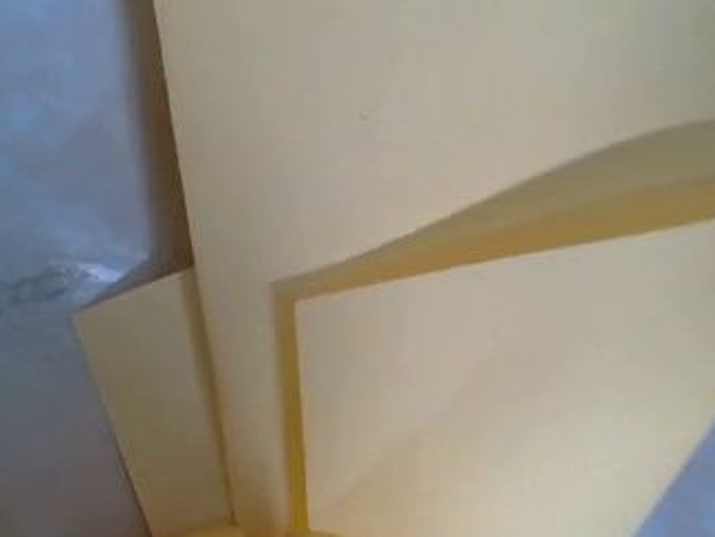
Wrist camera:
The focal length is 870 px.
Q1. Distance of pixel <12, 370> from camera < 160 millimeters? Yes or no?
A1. Yes.

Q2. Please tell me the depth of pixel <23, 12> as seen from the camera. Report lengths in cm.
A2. I'd estimate 6.6 centimeters.

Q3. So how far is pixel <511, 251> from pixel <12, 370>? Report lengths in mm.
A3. Roughly 69 millimeters in a straight line.

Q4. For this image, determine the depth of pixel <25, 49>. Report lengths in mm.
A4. Its depth is about 67 millimeters.

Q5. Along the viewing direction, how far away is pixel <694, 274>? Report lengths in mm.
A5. Around 159 millimeters.

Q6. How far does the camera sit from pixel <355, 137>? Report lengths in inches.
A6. That's 3.7 inches.

